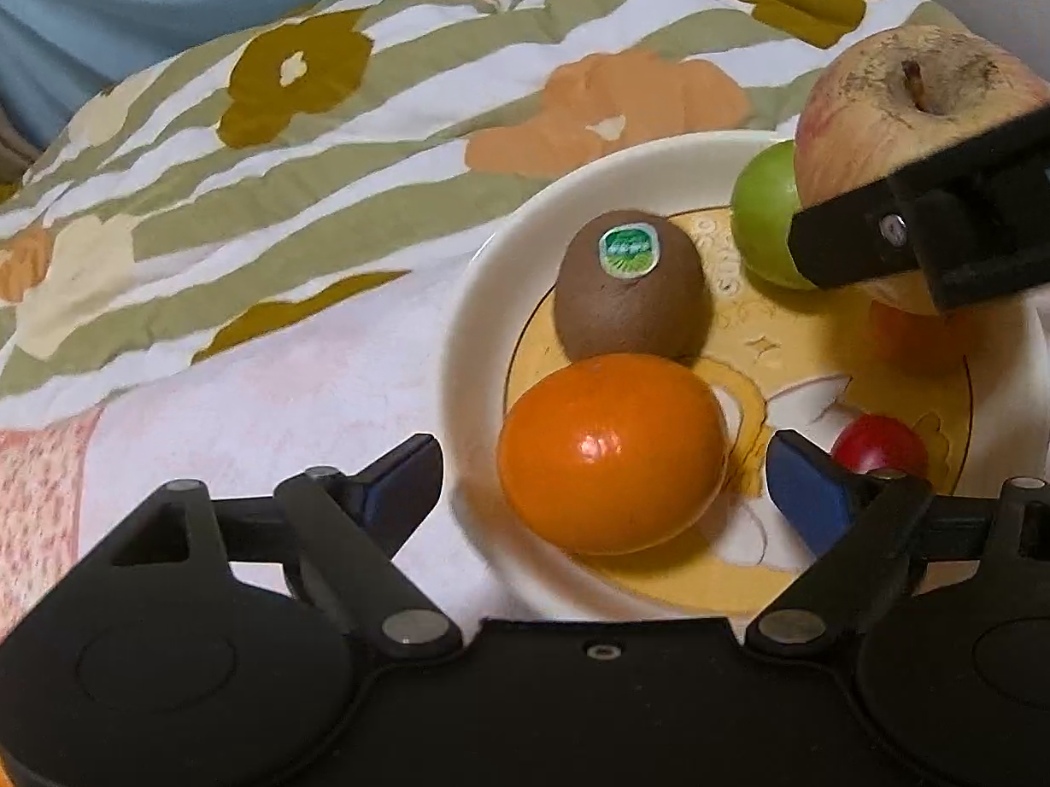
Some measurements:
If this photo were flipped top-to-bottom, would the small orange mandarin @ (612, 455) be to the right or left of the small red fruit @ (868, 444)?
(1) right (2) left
(2)
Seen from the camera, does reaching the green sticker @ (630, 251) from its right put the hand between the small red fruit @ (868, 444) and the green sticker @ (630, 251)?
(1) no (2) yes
(2)
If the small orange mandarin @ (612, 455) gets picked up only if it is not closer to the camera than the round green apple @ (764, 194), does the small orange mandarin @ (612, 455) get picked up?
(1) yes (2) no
(2)
